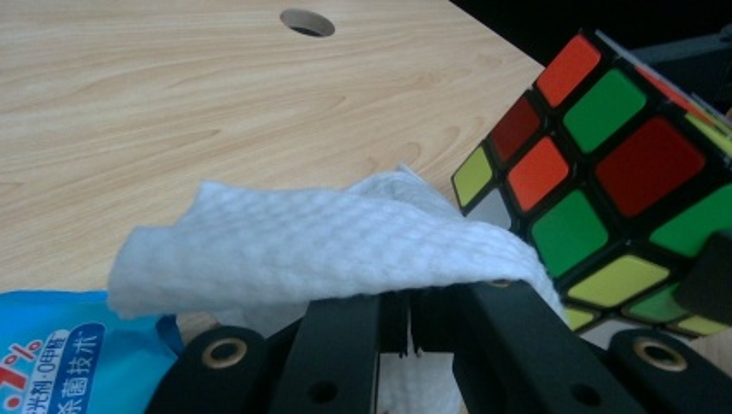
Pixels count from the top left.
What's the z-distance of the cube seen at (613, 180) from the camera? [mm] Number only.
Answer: 73
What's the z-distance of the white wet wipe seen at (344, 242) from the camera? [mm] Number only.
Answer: 78
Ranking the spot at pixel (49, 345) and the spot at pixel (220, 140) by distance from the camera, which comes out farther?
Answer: spot at pixel (220, 140)
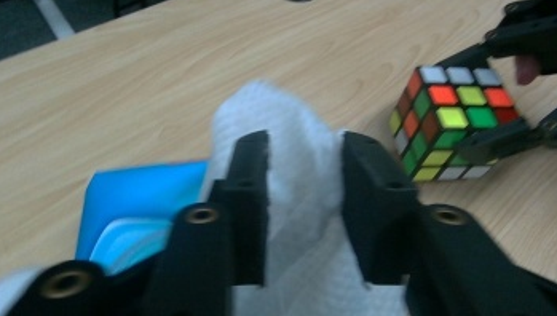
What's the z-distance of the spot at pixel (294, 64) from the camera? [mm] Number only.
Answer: 351
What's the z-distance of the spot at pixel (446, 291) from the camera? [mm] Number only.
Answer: 56
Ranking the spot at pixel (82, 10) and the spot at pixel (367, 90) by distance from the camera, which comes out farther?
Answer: spot at pixel (82, 10)
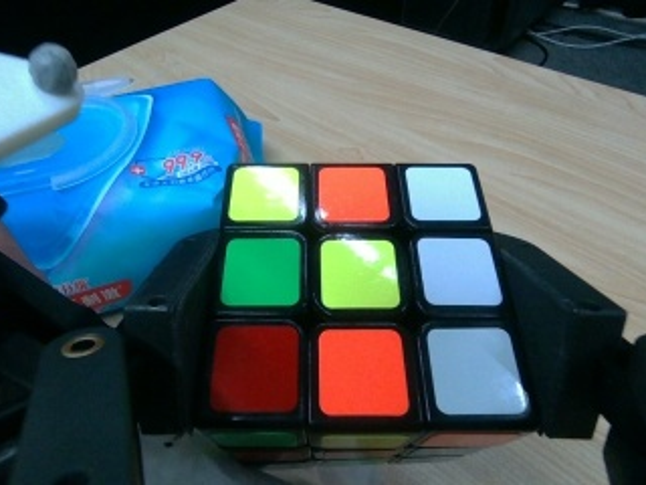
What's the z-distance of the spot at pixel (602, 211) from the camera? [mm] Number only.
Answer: 265
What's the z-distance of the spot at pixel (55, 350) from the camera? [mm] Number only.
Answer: 63
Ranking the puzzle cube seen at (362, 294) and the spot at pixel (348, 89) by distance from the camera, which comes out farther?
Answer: spot at pixel (348, 89)
